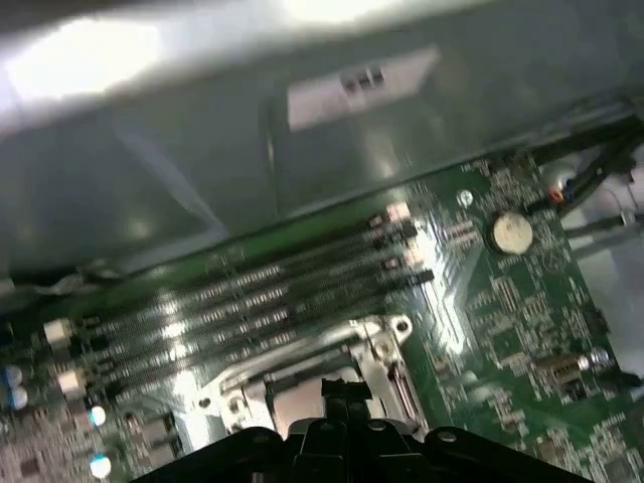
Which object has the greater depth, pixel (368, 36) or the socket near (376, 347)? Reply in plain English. Out of pixel (368, 36) and the socket near (376, 347), the one further from the camera is the socket near (376, 347).
